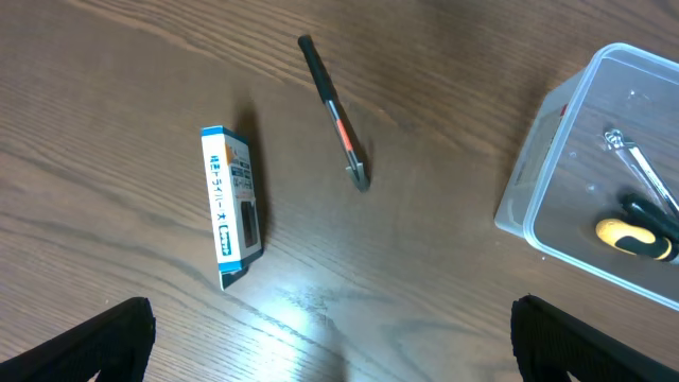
The separation between the fingertips and the container located at 571,178 measures 38 cm.
Ignoring sideways offset, the fat yellow-and-black handle is ahead of the fingertips along the approach axis by 22 cm.
To bring the tool in line with the fat yellow-and-black handle, nudge it right.
